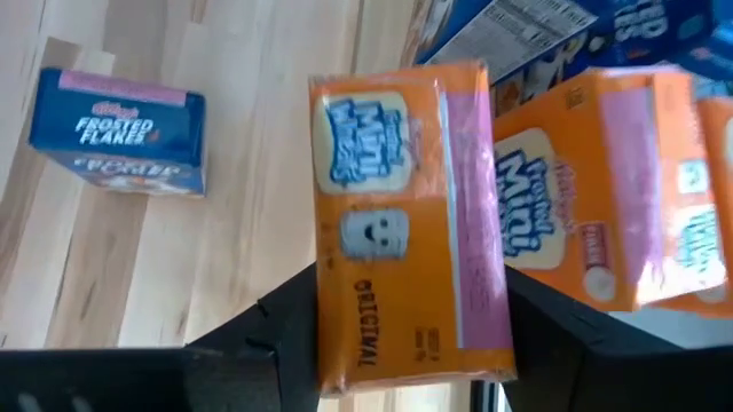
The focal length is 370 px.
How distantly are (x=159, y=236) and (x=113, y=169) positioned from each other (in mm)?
92

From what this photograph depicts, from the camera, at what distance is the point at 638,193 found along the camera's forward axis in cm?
10.2

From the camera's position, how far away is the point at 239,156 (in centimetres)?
32.4

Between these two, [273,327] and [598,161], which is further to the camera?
[598,161]

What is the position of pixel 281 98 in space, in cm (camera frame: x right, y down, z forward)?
(-8.6, -10.0, 34.4)

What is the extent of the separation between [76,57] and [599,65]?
0.360m

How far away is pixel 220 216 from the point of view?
0.312 meters

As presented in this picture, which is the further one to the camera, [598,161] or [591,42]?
[591,42]

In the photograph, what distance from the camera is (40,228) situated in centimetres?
26.5

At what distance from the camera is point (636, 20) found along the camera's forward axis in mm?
160

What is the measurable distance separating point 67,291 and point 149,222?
0.233 ft

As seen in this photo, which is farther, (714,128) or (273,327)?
(714,128)

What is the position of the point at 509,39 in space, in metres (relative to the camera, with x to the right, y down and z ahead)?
(0.058, -0.072, 0.159)

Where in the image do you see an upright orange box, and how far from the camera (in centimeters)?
(403, 218), 7.7 centimeters

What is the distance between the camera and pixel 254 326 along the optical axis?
2.58 inches

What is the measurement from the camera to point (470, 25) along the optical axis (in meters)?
0.157

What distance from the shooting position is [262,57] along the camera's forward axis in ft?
1.121

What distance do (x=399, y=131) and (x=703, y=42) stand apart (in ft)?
0.459
